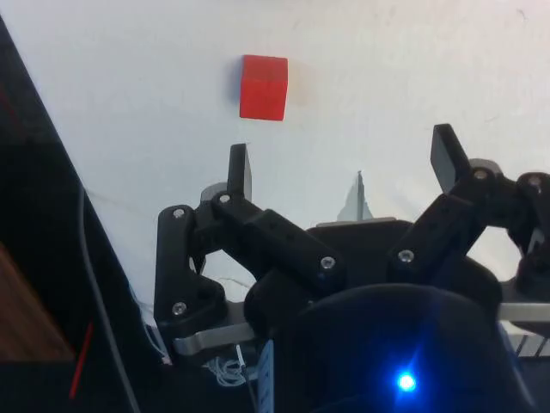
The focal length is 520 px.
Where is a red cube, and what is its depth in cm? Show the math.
Position in the image: (262, 87)
Endpoints: (261, 120), (266, 56)
Apparent span = √((266 − 261)² + (120 − 56)²) = 64 px
Real span ≈ 6.8 cm
Depth = focal length × real span / apparent span = 520 × 6.8 / 64 = 55.2 cm
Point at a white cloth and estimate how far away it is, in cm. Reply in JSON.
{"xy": [412, 69], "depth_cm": 58.4}
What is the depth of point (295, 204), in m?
0.74
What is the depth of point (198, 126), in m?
0.65
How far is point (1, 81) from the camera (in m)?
1.55
